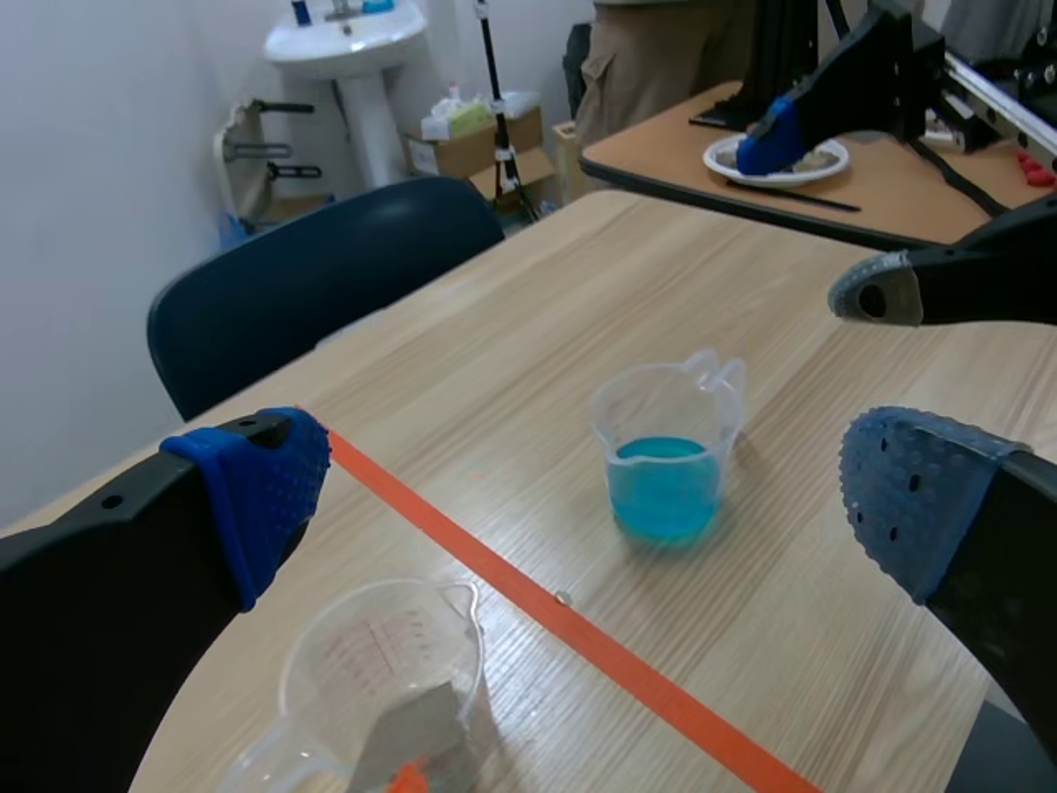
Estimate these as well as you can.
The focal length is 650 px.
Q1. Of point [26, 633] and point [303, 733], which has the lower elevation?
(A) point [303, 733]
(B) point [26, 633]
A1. (A)

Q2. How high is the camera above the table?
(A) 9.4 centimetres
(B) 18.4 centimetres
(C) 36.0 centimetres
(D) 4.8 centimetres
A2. (C)

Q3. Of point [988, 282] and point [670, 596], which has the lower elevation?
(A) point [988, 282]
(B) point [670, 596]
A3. (B)

